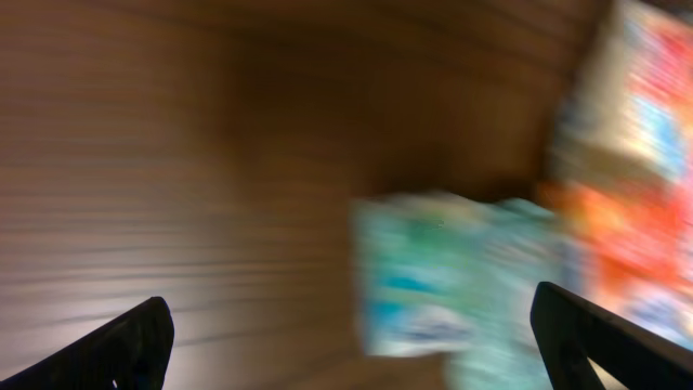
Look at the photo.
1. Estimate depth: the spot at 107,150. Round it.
0.15 metres.
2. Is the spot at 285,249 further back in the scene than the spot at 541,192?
No.
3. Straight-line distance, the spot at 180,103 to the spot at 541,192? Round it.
0.20 metres.
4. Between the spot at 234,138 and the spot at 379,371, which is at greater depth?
The spot at 379,371.
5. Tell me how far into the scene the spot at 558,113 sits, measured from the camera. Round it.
0.21 metres.
